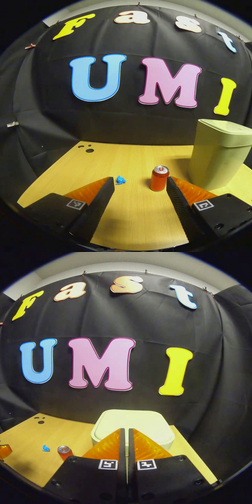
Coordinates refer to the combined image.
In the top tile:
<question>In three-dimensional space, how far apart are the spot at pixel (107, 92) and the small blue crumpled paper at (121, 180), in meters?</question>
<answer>0.500 meters.</answer>
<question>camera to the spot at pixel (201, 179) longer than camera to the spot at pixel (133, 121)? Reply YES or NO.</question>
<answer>NO.</answer>
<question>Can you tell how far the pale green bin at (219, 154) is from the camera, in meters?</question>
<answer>0.234 meters.</answer>
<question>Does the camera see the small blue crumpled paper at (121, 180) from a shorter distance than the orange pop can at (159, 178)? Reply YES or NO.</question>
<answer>NO.</answer>
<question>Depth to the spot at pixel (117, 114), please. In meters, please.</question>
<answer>0.643 meters.</answer>
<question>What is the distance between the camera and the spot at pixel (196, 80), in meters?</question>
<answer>0.510 meters.</answer>
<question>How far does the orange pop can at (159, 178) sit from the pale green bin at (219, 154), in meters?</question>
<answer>0.218 meters.</answer>
